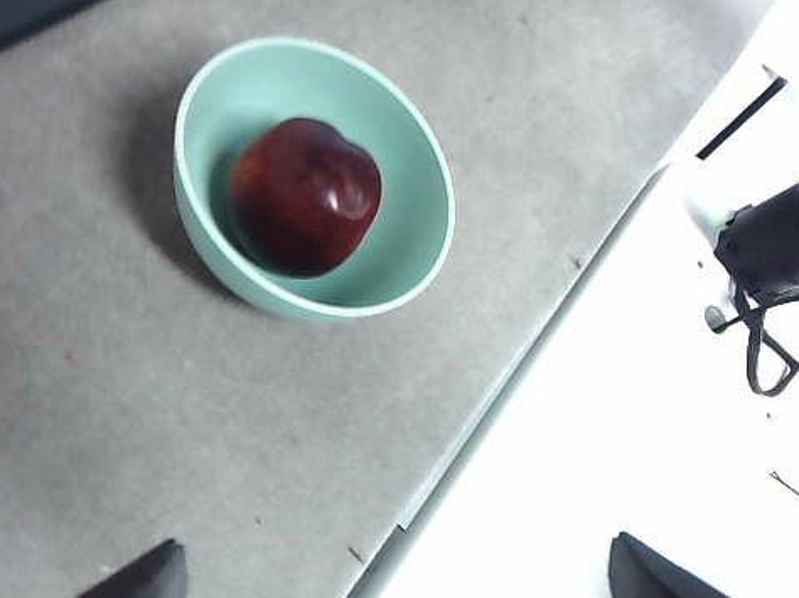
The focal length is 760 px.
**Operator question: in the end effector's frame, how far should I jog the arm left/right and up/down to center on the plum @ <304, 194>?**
Left 0.039 metres; up 0.032 metres

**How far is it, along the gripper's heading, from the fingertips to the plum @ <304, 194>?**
0.199 metres

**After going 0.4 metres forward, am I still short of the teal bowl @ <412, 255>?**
Nope

